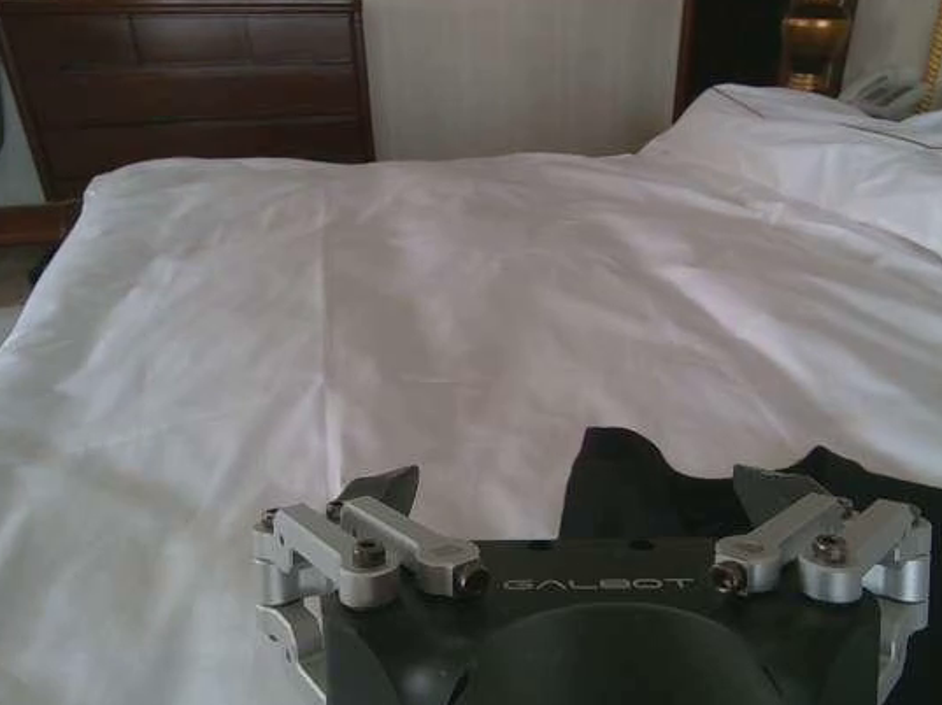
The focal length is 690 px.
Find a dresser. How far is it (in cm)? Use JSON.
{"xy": [176, 78], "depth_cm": 235.8}
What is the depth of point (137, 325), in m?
0.662
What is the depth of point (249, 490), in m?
0.443
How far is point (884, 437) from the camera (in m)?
0.510
